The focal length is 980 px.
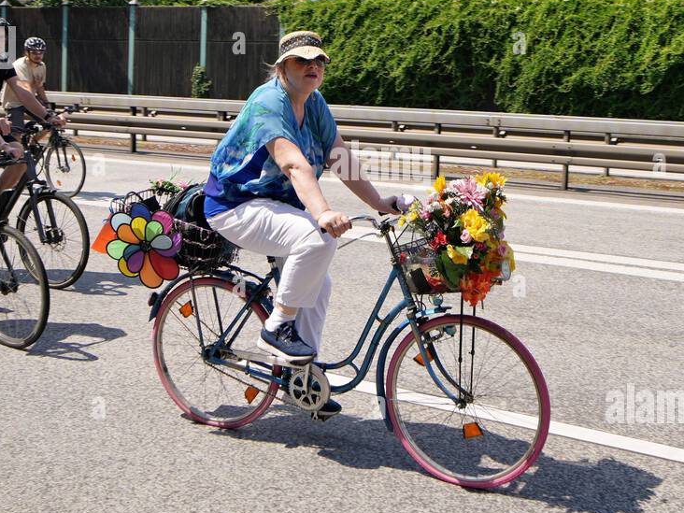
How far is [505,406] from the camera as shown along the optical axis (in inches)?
168

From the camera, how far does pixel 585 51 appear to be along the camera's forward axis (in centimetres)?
2237

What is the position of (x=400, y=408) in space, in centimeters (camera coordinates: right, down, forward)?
(27, 69, 448)

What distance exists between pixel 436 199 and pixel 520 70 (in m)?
20.2

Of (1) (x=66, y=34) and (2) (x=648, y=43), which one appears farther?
(1) (x=66, y=34)

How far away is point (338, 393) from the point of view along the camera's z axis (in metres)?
4.58

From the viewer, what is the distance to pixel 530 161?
14828 mm

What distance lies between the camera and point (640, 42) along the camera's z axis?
21527mm

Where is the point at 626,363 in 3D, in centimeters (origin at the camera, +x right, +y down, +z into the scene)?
(173, 65, 589)

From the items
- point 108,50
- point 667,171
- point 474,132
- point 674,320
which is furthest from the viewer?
point 108,50

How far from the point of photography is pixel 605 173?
1566 cm

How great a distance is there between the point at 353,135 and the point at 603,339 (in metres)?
11.2

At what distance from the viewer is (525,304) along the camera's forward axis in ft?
24.1

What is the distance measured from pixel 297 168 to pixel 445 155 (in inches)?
482

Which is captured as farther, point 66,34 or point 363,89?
point 66,34

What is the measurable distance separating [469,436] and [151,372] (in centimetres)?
215

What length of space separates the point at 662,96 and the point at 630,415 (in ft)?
59.0

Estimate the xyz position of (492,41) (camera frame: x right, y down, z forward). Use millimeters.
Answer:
(3757, -5347, 23920)

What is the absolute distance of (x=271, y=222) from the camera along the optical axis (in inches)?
173

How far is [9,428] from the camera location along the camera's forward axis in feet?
16.1

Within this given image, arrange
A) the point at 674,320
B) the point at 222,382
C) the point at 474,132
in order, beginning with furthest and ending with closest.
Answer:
the point at 474,132, the point at 674,320, the point at 222,382

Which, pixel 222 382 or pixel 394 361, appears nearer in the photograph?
pixel 394 361

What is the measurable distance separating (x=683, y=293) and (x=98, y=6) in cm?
3079
